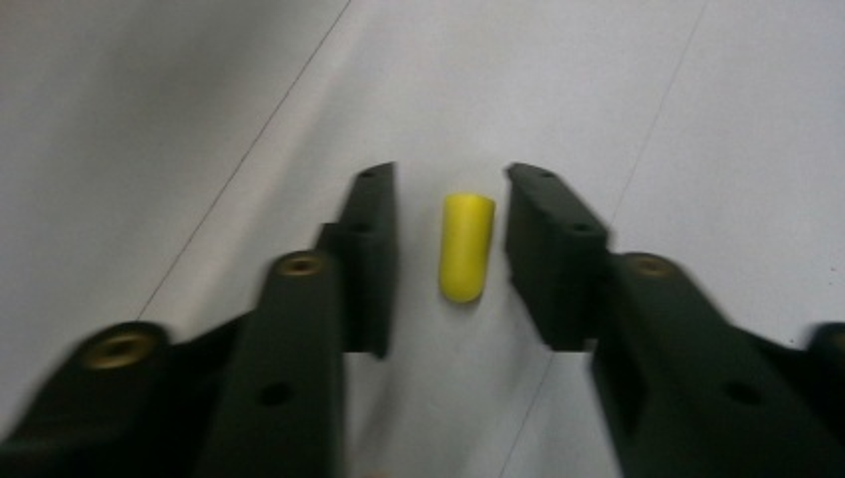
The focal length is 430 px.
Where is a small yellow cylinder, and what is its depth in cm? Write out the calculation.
Pixel: (465, 245)
Opposite edges: (462, 304), (470, 194)
Size in pixels = sqrt((470 - 462)^2 + (304 - 194)^2) = 110 px
True size: about 2.5 cm
Distance = focal length * true size / size in pixels = 430 * 2.5 / 110 = 9.8 cm
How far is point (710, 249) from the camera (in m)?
0.110
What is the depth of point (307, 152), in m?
0.112
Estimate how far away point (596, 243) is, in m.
0.070
